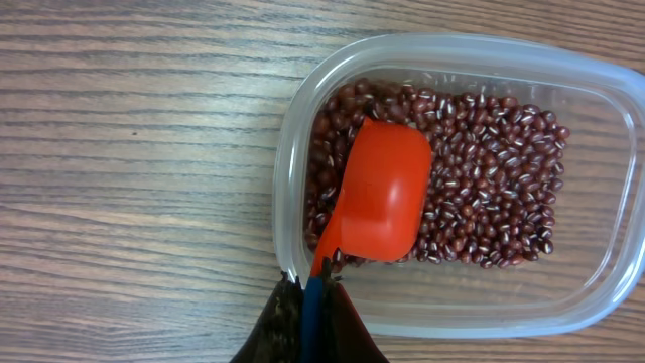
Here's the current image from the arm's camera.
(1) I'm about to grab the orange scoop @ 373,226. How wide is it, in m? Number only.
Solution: 0.037
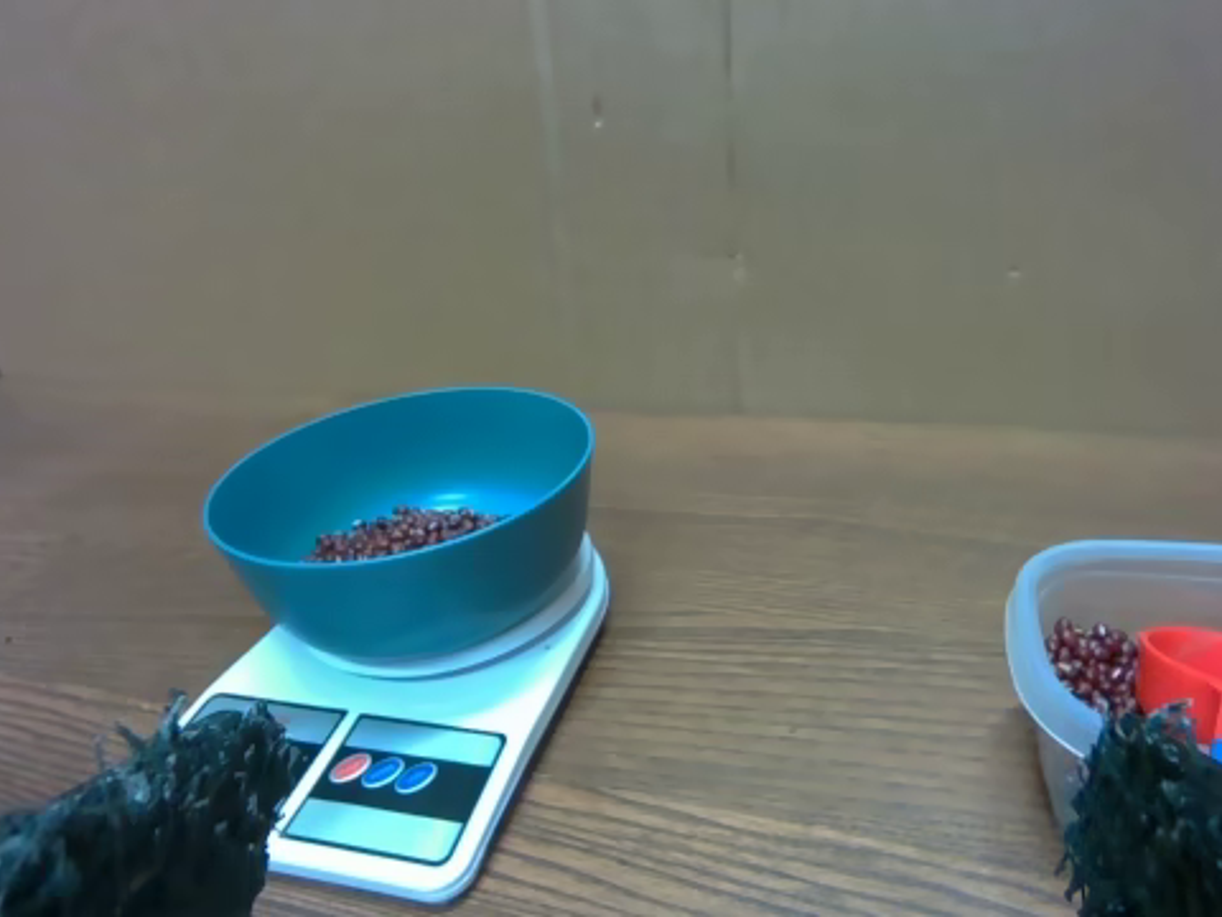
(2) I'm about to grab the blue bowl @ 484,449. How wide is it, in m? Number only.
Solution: 0.135
